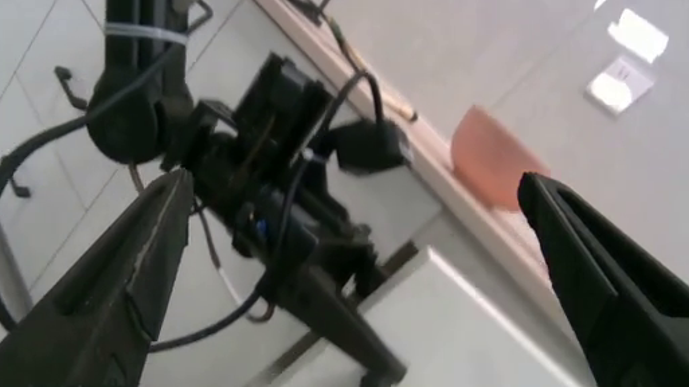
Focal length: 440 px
- Quick one: the surface at <484, 222> or the surface at <239, 168>, which is farther out from the camera?
A) the surface at <239, 168>
B) the surface at <484, 222>
- B
- For this image, is the camera closer to the surface at <602, 122> or not, when compared with the surface at <198, 61>?
A) No
B) Yes
- A
- Seen from the camera, which is farther off, the surface at <238, 31> or the surface at <89, 161>?
A) the surface at <89, 161>
B) the surface at <238, 31>
- A
- Guess how far the surface at <40, 371> is from the lens.
A) 6.3 centimetres
B) 2.9 centimetres
C) 1.3 centimetres
D) 0.6 centimetres
- A
